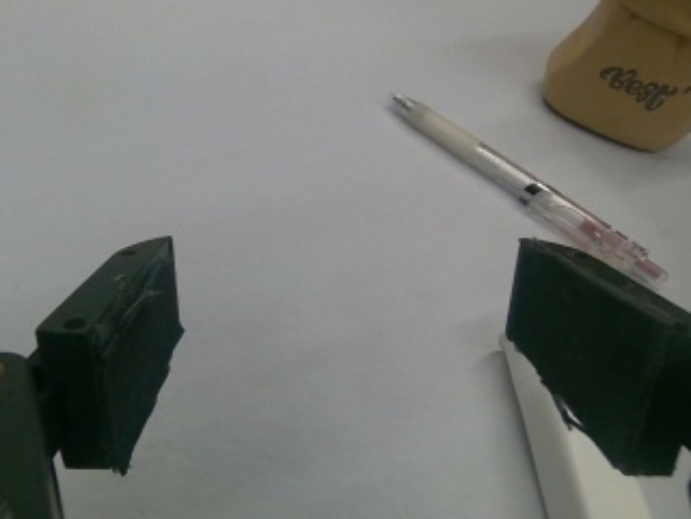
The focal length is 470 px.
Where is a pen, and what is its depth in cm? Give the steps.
Location: (558, 210)
Opposite edges: (396, 104), (662, 281)
Span in pixels = sqrt((662 - 396)^2 + (281 - 104)^2) = 320 px
True span ≈ 14.5 cm
Distance = focal length * true span / span in pixels = 470 * 14.5 / 320 = 21.3 cm
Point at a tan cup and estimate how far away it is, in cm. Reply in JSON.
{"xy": [653, 59], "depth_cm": 22.3}
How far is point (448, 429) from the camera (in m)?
0.15
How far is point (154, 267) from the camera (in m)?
0.09
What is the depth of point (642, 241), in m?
0.21
